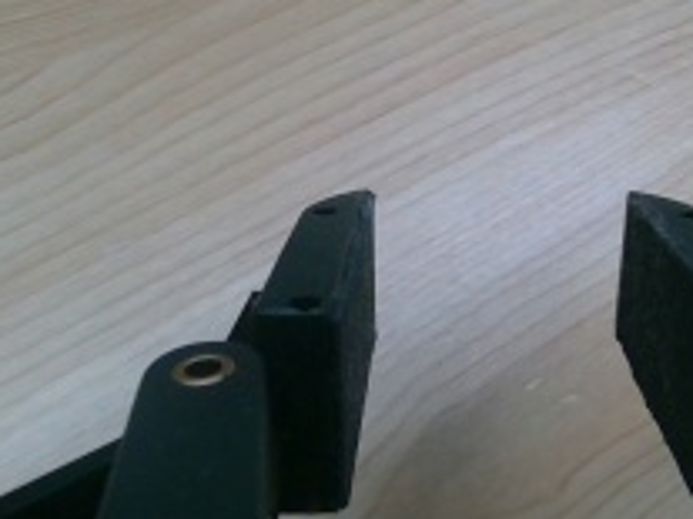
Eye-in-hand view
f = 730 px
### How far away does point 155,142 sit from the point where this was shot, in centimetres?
Somewhere near 16.3 cm.

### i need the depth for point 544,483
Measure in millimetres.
124 mm from the camera.

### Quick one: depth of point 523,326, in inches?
The depth is 5.4 in.

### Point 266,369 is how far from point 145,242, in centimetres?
Best guess: 8.5 cm.

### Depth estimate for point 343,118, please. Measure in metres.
0.165 m from the camera.

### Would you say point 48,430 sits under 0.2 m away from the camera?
Yes.

